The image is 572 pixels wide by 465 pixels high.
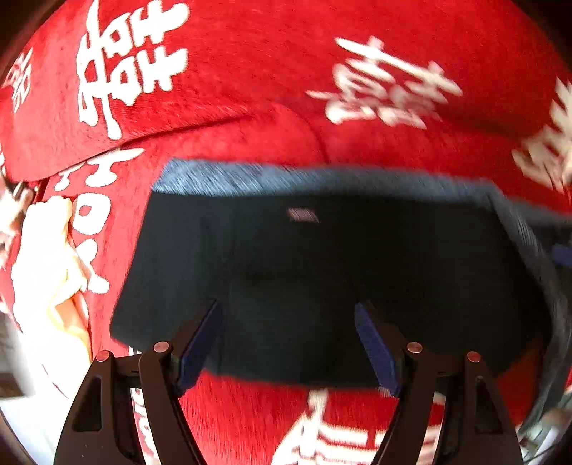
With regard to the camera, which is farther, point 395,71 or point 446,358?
point 395,71

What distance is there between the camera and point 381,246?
6.50 inches

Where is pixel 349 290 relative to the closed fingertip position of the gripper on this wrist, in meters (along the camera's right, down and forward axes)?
(0.048, 0.001, 0.031)

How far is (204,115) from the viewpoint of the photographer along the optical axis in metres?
0.216

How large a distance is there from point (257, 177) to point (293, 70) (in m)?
0.141

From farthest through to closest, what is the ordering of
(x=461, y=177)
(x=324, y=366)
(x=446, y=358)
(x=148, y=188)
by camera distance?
(x=148, y=188) → (x=461, y=177) → (x=324, y=366) → (x=446, y=358)

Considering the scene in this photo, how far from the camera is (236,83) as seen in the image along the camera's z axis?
19.5cm

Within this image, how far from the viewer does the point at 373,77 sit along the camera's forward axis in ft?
0.588

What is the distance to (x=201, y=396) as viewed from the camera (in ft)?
0.510

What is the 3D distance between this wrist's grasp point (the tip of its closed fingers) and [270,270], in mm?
44

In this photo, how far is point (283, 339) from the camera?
15.5 cm

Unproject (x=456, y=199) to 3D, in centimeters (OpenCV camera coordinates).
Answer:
(15.5, -4.0, 15.5)

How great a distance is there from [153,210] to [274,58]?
0.652 ft

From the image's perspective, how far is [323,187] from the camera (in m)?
0.173

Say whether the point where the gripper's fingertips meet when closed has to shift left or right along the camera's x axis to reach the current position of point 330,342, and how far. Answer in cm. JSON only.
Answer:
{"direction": "right", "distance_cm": 3.3}

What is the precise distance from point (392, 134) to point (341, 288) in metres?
0.201

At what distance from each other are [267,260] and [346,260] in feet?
0.203

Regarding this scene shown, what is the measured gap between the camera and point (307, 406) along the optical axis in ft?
0.532

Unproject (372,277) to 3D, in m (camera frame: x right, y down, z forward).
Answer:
(0.066, 0.026, 0.161)

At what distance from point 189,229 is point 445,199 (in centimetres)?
22.6

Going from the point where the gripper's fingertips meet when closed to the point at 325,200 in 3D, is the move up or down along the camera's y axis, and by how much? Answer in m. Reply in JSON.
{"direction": "up", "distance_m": 0.070}

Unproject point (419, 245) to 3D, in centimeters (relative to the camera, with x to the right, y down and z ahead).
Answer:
(10.9, 0.2, 16.0)

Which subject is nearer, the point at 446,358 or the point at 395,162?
the point at 446,358

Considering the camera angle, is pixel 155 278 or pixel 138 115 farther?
pixel 138 115

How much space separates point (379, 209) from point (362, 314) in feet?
0.332

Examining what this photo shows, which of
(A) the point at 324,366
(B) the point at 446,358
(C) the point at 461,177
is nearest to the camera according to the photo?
(B) the point at 446,358

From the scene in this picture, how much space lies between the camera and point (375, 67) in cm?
16.6
